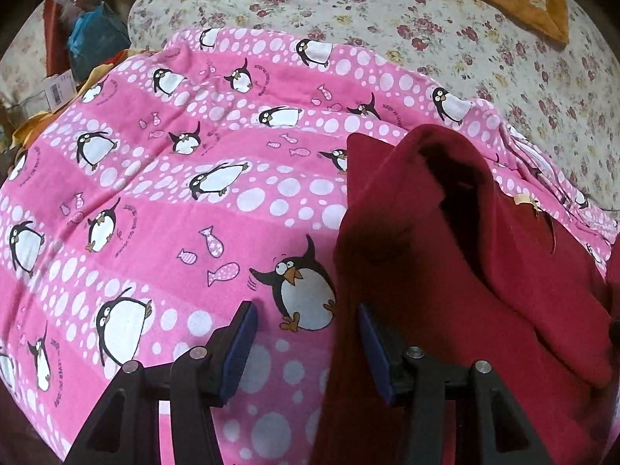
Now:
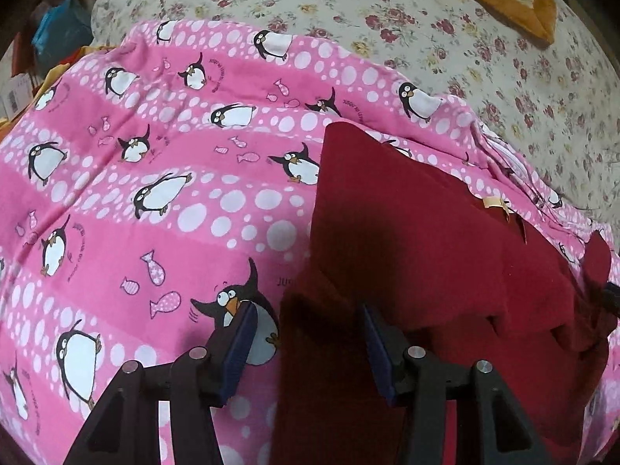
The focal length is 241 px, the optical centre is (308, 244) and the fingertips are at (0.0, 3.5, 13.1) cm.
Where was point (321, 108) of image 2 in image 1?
[361, 112]
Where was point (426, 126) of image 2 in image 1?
[458, 129]
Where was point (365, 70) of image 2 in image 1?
[401, 76]
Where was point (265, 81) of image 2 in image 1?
[308, 86]
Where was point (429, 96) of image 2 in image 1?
[460, 100]
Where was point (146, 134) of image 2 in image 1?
[197, 130]
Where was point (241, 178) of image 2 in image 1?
[295, 169]
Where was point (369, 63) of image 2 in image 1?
[404, 70]
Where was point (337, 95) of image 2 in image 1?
[376, 100]
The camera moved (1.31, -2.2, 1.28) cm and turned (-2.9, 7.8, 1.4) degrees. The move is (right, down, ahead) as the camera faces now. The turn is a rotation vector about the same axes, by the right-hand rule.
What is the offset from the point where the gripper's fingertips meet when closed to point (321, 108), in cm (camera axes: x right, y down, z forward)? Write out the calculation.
Match in image 1: (361, 112)
Lens distortion: too large to triangulate
Estimated depth ≈ 26.6 cm
Right of the camera ≈ 1.6 cm
Down from the camera ≈ -16.8 cm
Offset = (right, down, depth) − fingertips = (1.6, -16.8, 26.6) − (0.0, 3.5, 13.1) = (1.6, -20.3, 13.5) cm
Would closing now pinch that exact spot? no
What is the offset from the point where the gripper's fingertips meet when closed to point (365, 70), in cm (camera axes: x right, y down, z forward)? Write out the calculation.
Match in image 1: (401, 76)
Lens distortion: too large to triangulate
Estimated depth ≈ 21.8 cm
Right of the camera ≈ 6.6 cm
Down from the camera ≈ -20.0 cm
Offset = (right, down, depth) − fingertips = (6.6, -20.0, 21.8) − (0.0, 3.5, 13.1) = (6.6, -23.5, 8.7) cm
Would closing now pinch that exact spot? no
